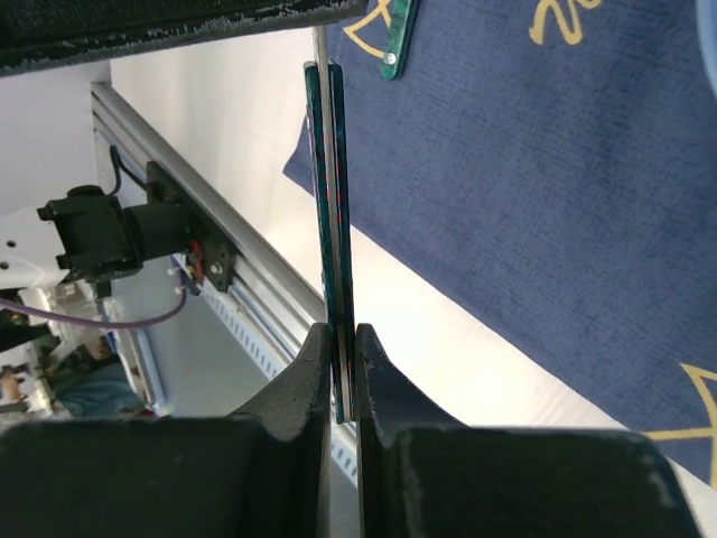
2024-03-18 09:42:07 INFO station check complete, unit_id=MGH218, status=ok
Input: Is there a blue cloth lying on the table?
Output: Yes, a dark blue cloth is spread on the table.
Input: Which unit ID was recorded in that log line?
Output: MGH218
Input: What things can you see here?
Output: Gripper fingers, green-handled objects, blue patterned cloth, white tabletop, metal rail, cables, black-and-white equipment
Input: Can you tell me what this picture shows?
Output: A robot gripper holds a thin, dark green-handled object above a white table, partly covered by a blue cloth with yellow markings, with some equipment off to the side.
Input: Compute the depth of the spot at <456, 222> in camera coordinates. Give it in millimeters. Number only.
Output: 255
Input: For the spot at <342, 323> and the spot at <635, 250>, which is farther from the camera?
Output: spot at <635, 250>
